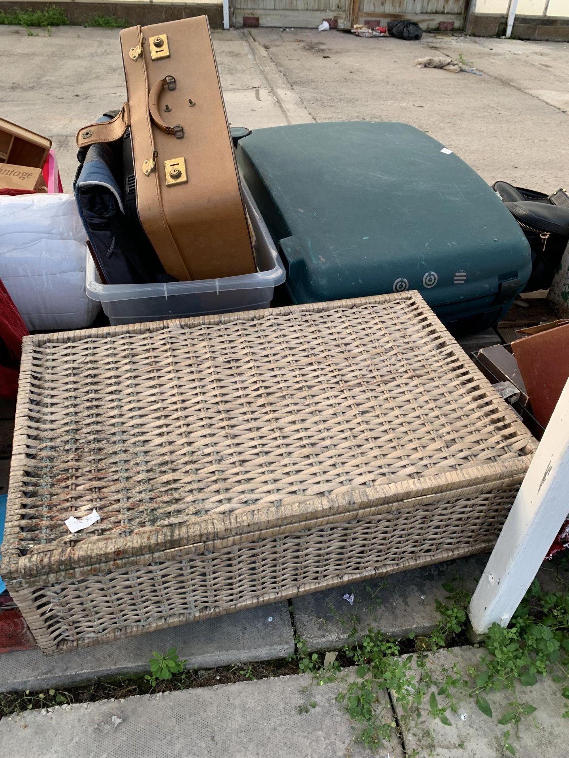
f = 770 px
Is the point at [214, 380] located more distant from the camera compared to the green hard-shell suitcase near [385, 218]? Return a boolean. Answer: false
Report the depth value at the clear plastic storage box near [194, 289]. Report lengths in centimeters. Answer: 147 cm
Tell me if the brown leather suitcase near [181, 150] is beyond 230 cm from the camera. Return a boolean. Answer: false
Estimate the camera's range to the point at [111, 382]. Report lengths in centimeters. Answer: 131 cm
